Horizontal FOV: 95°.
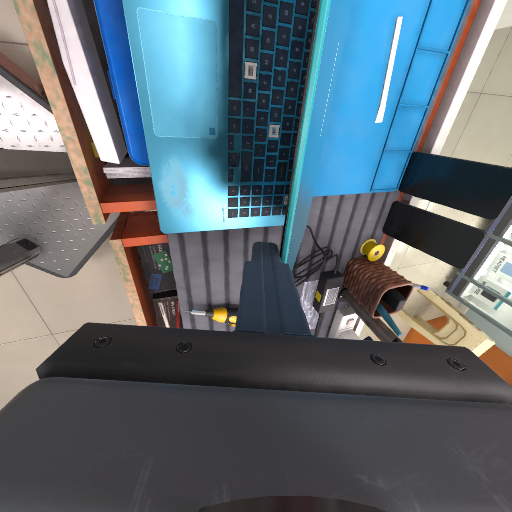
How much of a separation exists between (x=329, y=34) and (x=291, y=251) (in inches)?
5.57

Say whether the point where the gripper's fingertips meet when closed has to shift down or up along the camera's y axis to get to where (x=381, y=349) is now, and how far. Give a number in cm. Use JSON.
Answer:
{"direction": "down", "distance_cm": 3.1}

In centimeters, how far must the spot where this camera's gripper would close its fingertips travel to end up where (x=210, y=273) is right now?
24.2

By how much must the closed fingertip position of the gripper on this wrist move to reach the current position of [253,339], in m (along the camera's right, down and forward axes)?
(-0.008, 0.028, -0.133)

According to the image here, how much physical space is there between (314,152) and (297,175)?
0.266 ft

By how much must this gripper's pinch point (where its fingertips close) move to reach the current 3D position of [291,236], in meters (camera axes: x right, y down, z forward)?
(0.019, -0.014, -0.033)

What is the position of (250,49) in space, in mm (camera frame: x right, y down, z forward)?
(-6, -227, 256)

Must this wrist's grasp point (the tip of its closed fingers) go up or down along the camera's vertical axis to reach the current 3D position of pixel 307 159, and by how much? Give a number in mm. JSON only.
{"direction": "up", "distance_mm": 66}

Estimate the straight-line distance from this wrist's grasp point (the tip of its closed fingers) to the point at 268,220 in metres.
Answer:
0.182

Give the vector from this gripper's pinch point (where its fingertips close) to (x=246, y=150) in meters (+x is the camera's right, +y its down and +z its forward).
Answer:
(-0.020, -0.140, 0.104)

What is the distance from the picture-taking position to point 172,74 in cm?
24.8

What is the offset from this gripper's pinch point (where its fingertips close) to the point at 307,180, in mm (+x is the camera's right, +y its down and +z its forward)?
(38, -65, -5)

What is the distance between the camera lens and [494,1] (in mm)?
318

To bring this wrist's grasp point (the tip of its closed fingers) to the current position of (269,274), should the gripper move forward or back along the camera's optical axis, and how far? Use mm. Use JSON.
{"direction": "back", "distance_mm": 63}

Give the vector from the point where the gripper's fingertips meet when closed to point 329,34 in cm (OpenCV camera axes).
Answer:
(3.3, -12.0, -8.1)

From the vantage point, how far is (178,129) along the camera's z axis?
27.6 cm

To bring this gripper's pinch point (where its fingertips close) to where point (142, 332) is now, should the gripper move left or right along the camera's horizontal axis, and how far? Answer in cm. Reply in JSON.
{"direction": "left", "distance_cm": 4.3}

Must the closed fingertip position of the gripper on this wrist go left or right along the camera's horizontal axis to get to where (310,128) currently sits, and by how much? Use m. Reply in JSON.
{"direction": "right", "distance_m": 0.025}

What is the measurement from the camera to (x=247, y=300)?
11.5 cm

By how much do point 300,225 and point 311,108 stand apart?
0.423 feet
